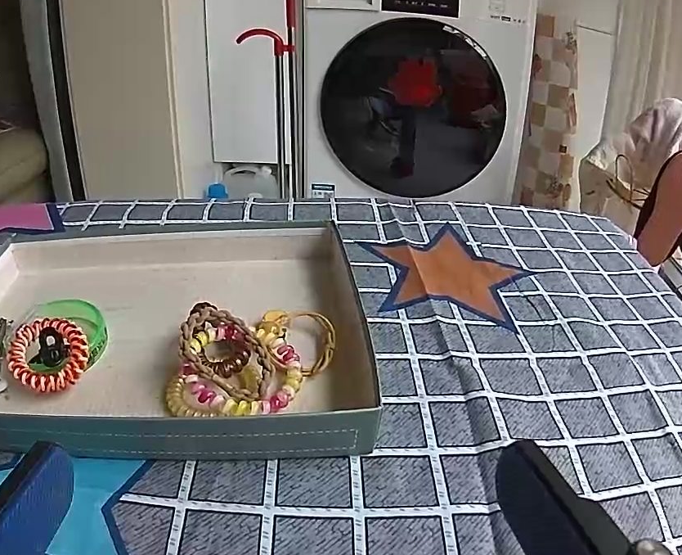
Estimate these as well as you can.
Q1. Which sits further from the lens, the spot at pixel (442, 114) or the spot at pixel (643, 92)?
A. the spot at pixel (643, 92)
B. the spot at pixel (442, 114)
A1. B

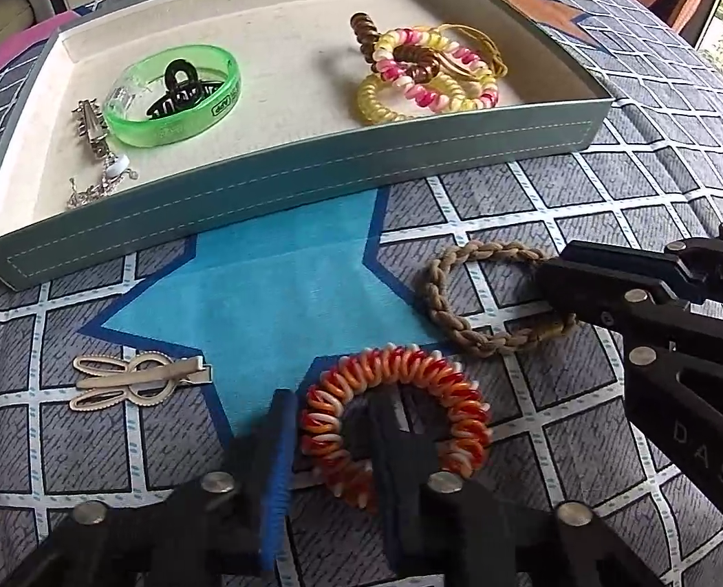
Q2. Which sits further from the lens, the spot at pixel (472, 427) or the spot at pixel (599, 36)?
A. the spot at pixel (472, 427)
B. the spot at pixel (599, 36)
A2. B

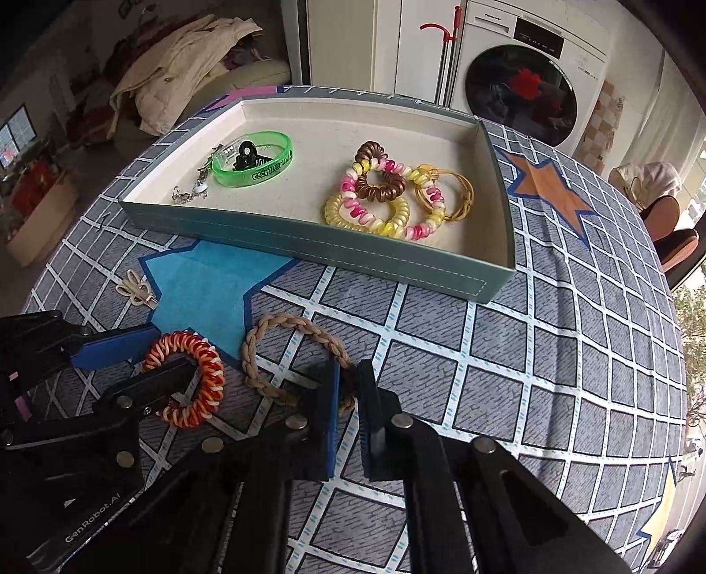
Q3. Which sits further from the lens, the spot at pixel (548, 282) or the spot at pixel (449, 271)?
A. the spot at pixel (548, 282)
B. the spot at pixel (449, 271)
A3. A

